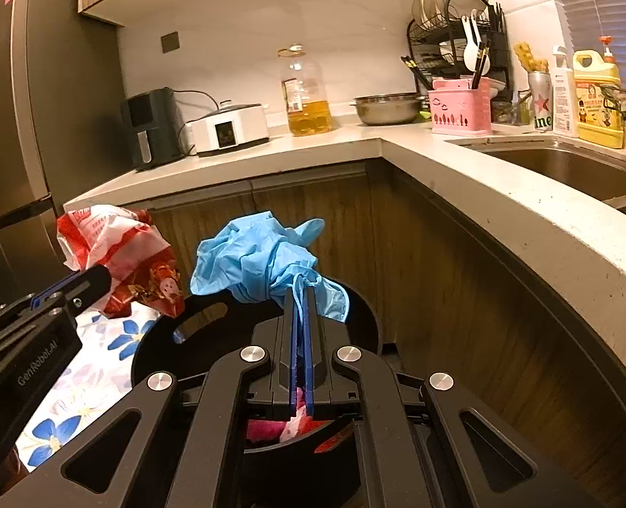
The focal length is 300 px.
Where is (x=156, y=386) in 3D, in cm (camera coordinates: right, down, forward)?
(-4.2, 3.8, 6.7)

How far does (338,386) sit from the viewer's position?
77mm

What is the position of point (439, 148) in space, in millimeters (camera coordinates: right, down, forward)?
(220, -177, 453)

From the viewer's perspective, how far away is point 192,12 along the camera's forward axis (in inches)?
34.93

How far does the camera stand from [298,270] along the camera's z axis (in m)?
0.13

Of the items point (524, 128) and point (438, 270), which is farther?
point (524, 128)

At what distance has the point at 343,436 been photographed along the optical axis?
0.628ft

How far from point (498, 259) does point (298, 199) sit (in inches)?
21.17

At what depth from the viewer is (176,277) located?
6.38 inches

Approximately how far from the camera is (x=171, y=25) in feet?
2.96

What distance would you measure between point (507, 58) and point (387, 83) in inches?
21.73

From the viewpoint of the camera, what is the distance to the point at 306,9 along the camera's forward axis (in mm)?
926

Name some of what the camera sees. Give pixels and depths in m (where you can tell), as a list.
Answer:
- crumpled blue glove (253, 254): 0.131 m
- L-shaped counter (521, 215): 0.200 m
- sink (565, 167)
- fridge (10, 108)

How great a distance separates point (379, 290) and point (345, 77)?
34.20 inches

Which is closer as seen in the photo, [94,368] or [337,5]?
[94,368]

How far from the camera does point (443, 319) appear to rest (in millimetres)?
501

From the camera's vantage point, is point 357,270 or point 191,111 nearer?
point 357,270

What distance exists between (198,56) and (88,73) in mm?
490
